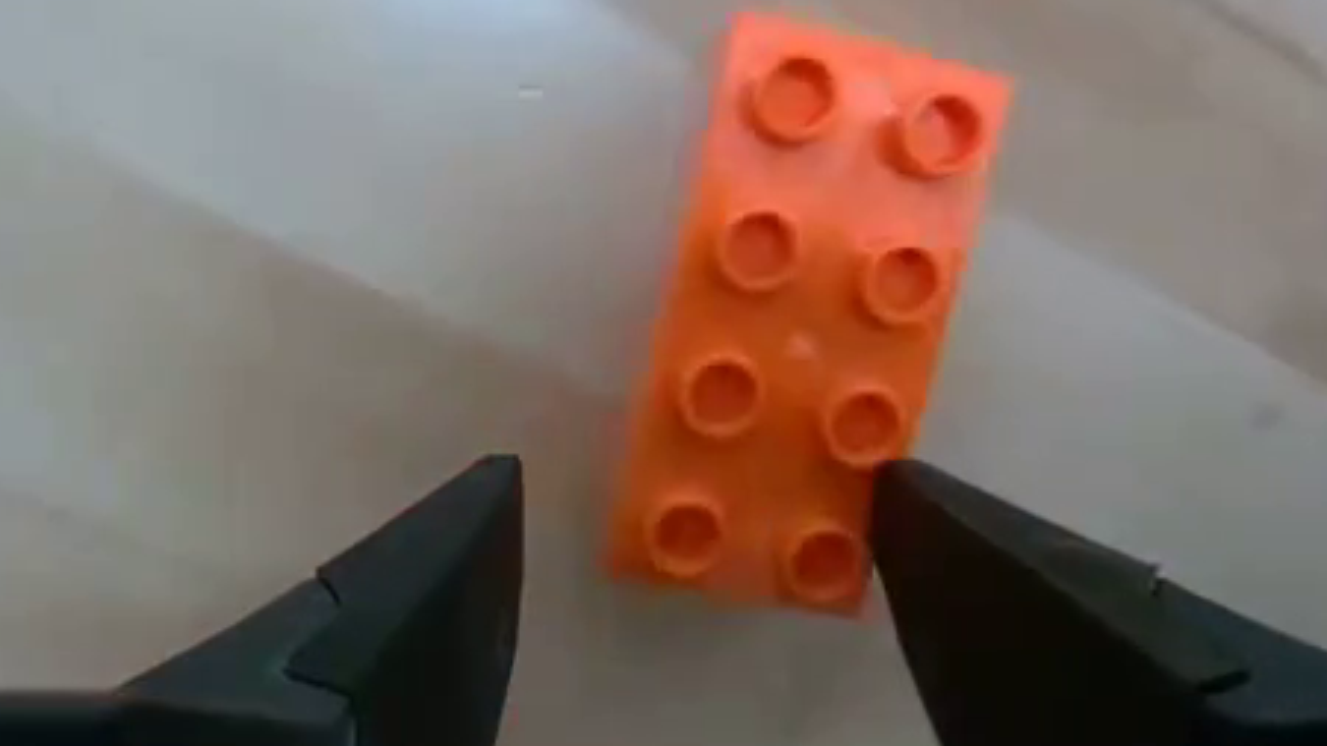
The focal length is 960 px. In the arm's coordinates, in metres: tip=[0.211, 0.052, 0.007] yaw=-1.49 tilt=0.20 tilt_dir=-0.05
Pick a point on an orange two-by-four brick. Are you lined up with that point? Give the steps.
Orange two-by-four brick: at (806, 316)
Spot straight below the gripper: (713, 498)
Gap right in the picture ≈ 0.010 m
Gap up in the picture ≈ 0.021 m
Picture right, in the arm's axes = (cos(yaw), sin(yaw)) = (cos(-1.49), sin(-1.49)) = (0.081, -0.997)
Picture up, in the arm's axes = (-sin(yaw), cos(yaw)) = (0.997, 0.081)
Move = gap right × picture right + gap up × picture up = 0.010 × (0.081, -0.997) + 0.021 × (0.997, 0.081) = (0.022, -0.008) m
Target = tip + move = (0.211, 0.052) + (0.022, -0.008) = (0.233, 0.044) m
Length of the move = √(0.022² + (-0.008)²) = 0.023 m
Lined up (within 0.02 m)? 0.023 ≥ 0.02, so no
